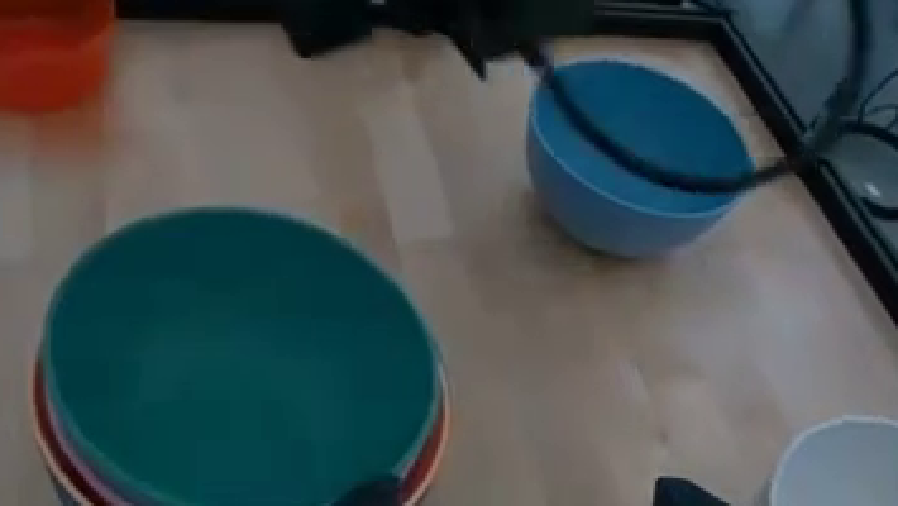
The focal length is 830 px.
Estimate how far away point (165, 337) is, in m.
0.360
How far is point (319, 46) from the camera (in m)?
0.354
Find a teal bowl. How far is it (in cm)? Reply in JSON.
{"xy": [236, 363], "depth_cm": 37.4}
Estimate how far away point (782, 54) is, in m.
2.298
